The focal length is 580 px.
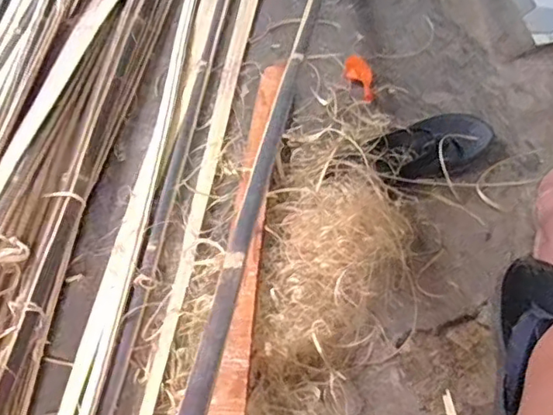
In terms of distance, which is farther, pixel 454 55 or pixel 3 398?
pixel 454 55

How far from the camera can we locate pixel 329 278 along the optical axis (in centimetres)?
80.3

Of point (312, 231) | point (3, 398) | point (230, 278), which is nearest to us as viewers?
point (230, 278)

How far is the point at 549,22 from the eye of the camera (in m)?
1.132

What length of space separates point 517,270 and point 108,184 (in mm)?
664

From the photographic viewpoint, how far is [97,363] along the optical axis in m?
0.780

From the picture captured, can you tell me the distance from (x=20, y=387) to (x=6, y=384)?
0.024m

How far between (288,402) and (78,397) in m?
0.267

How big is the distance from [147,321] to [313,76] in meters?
0.582

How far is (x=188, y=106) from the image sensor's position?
3.600ft

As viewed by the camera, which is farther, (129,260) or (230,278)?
(129,260)

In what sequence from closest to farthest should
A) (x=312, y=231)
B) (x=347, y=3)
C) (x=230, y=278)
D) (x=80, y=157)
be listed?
(x=230, y=278) → (x=312, y=231) → (x=80, y=157) → (x=347, y=3)

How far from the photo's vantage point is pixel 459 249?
85.2cm

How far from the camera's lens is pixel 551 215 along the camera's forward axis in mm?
864

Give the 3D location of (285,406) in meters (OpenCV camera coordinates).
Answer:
(0.011, 0.249, 0.720)

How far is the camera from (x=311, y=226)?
0.848 meters

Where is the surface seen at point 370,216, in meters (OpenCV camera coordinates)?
(0.137, 0.014, 0.839)

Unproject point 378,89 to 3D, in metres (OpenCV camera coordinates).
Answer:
(0.194, -0.223, 1.091)

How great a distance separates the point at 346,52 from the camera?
1.185 meters

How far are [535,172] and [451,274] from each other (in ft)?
0.830

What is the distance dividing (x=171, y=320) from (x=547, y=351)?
0.528 meters

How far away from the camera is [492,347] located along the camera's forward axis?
2.497 ft

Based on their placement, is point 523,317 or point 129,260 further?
point 129,260
